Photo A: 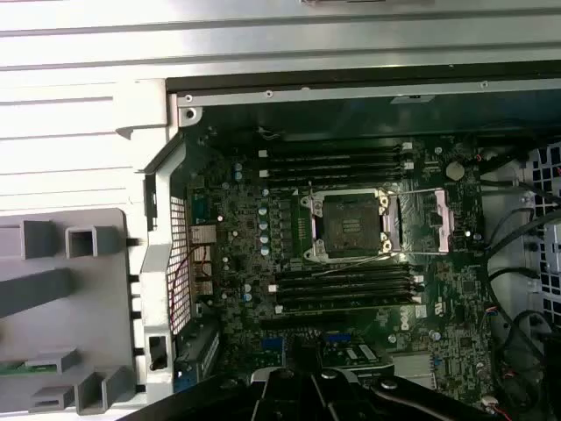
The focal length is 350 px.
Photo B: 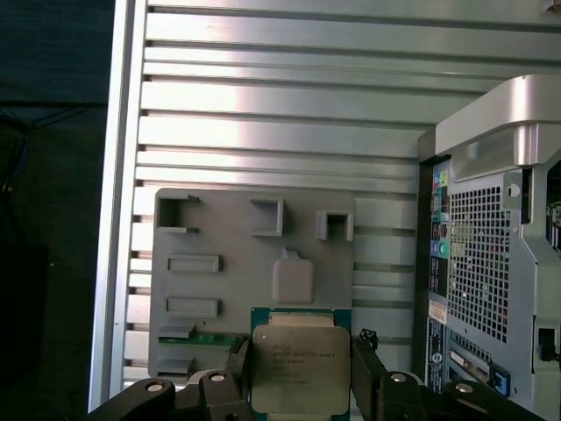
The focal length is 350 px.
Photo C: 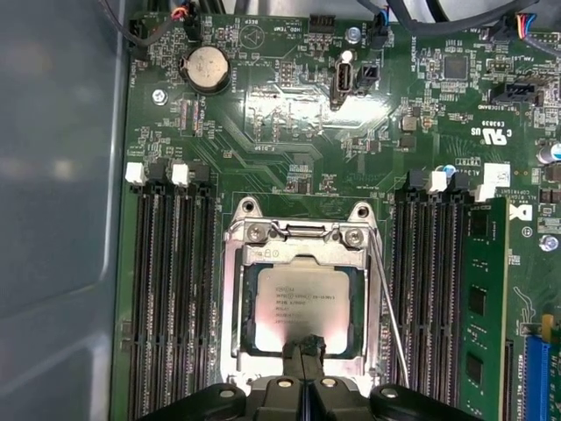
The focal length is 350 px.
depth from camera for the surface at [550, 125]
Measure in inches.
approx. 6.8 in
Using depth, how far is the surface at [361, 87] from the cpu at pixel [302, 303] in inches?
approx. 4.3 in
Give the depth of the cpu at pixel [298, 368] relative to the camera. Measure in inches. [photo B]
approx. 5.9 in
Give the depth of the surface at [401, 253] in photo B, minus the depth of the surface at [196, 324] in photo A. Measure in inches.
2.3 in
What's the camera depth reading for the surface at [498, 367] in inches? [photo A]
approx. 14.2 in
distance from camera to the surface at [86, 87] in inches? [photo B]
approx. 49.2 in
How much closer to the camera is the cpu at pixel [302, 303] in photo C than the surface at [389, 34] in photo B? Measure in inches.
8.8 in
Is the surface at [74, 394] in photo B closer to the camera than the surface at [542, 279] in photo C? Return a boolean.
false
